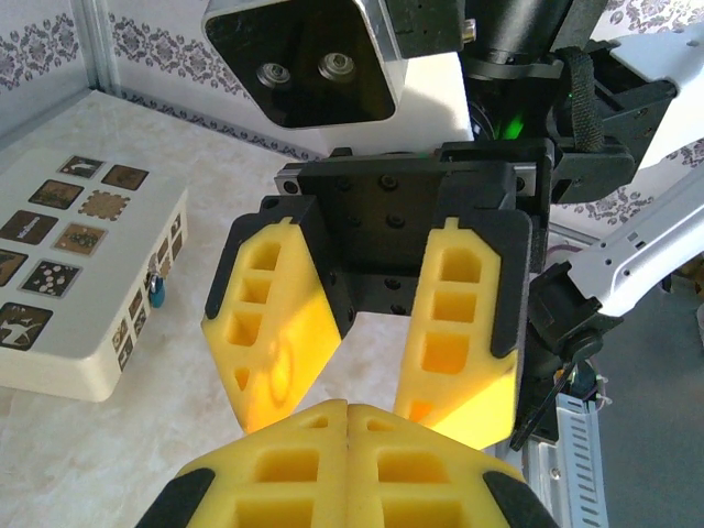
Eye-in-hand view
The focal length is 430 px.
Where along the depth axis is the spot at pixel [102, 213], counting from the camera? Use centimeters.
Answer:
Estimated at 44.0 cm.
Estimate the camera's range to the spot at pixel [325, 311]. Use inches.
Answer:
6.1 in.
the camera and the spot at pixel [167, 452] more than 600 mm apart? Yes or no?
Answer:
No
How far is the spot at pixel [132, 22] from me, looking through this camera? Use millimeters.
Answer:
Around 701 mm.
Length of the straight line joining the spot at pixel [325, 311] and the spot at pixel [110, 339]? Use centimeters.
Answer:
Best guess: 29.3 cm.
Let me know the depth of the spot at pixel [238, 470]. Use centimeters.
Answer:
About 6.4 cm.
